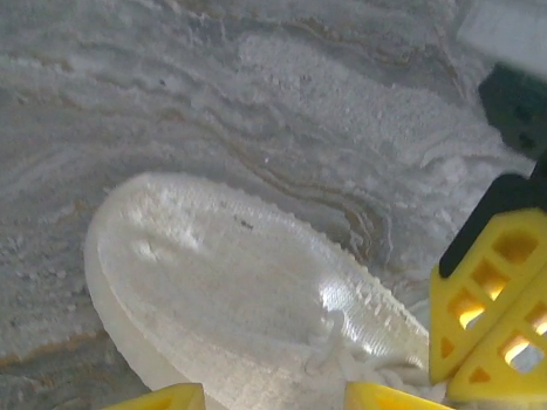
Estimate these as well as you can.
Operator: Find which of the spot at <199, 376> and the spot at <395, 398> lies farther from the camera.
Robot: The spot at <199, 376>.
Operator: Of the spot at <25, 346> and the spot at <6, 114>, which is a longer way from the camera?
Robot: The spot at <6, 114>.
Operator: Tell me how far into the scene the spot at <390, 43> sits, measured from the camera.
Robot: Around 31.4 cm.
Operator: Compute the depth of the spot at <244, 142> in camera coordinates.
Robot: Around 23.1 cm.
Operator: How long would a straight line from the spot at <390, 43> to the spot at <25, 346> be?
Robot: Around 27.7 cm.
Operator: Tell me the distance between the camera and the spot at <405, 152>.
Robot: Around 27.7 cm.
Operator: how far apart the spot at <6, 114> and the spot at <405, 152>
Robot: Around 20.8 cm.
